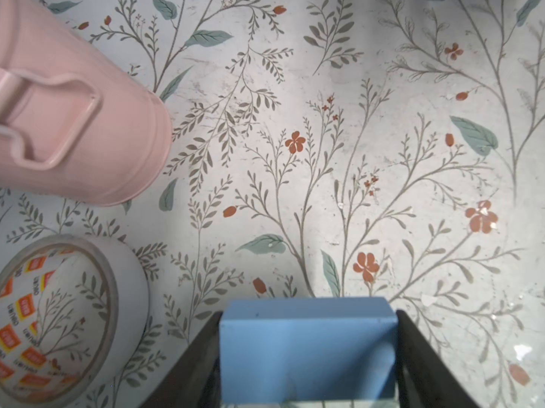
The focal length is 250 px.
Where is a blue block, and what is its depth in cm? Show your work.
Location: (302, 349)
Endpoints: (220, 352), (395, 348)
Size in pixels = √((395 − 220)² + (352 − 348)²) = 175 px
Real size ≈ 5.9 cm
Depth = focal length × real size ÷ size in pixels = 250 × 5.9 ÷ 175 = 8.4 cm
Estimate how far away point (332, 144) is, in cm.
17.6
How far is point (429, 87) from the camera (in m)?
0.177
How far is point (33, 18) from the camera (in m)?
0.108
